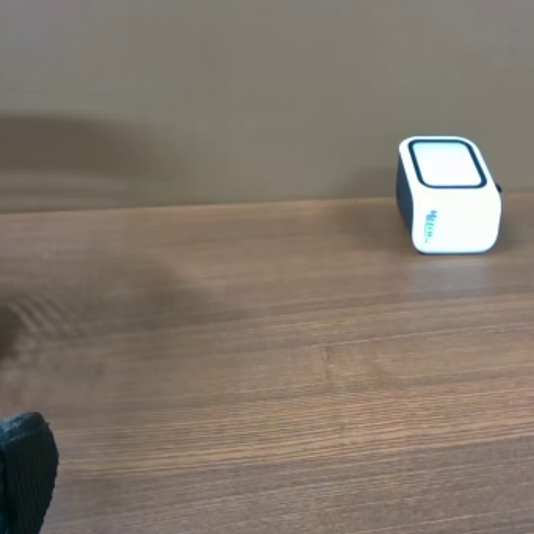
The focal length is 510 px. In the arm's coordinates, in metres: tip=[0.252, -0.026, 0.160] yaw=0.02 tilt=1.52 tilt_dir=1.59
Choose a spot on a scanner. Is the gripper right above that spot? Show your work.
Scanner: pixel (448, 194)
Spot straight below the gripper: below the image
Gap right in the image ≈ 0.140 m
Gap up in the image ≈ 0.401 m
Image right, in the arm's axes = (cos(yaw), sin(yaw)) = (cos(0.02), sin(0.02)) = (1.000, 0.020)
Image up, in the arm's axes = (-sin(yaw), cos(yaw)) = (-0.020, 1.000)
Move = gap right × image right + gap up × image up = 0.140 × (1.000, 0.020) + 0.401 × (-0.020, 1.000) = (0.132, 0.404) m
Target = tip + move = (0.252, -0.026) + (0.132, 0.404) = (0.384, 0.378) m
Length of the move = √(0.132² + 0.404²) = 0.425 m
Lined up (within 0.02 m)? 0.425 ≥ 0.02, so no
